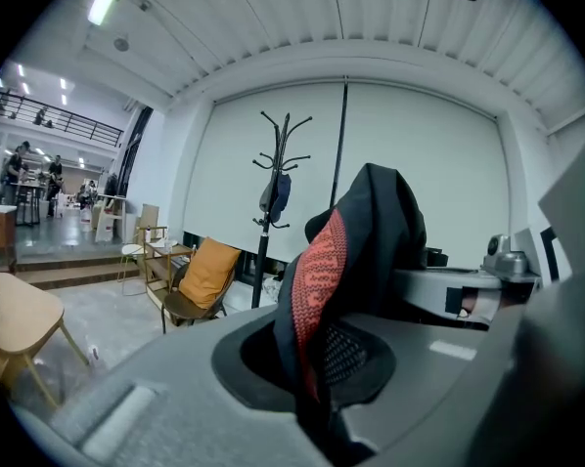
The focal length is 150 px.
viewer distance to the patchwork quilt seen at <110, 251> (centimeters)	Not found
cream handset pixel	Cream handset not found
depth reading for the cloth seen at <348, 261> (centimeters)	8.9
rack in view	Yes
